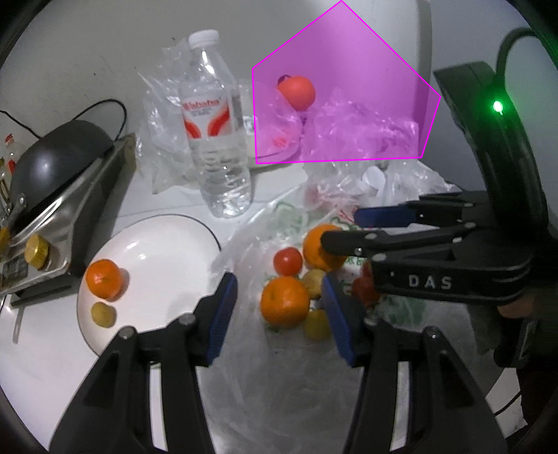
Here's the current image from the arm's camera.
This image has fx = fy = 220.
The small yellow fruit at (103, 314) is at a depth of 13.9 centimeters.
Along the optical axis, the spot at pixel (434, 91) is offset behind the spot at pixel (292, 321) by 21.9 centimeters.
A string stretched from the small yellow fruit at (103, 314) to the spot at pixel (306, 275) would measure 19.9 centimeters.
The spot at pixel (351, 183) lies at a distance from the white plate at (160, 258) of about 22.7 centimeters.
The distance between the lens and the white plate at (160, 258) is 21.3 centimeters.
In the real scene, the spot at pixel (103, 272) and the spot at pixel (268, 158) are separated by 27.8 centimeters, point to point.
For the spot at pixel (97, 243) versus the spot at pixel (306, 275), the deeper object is the spot at pixel (97, 243).
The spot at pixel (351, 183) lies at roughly 21.8 centimeters from the camera.
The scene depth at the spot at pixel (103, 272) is 15.6 centimeters.
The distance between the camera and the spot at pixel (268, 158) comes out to 32.7 centimeters.
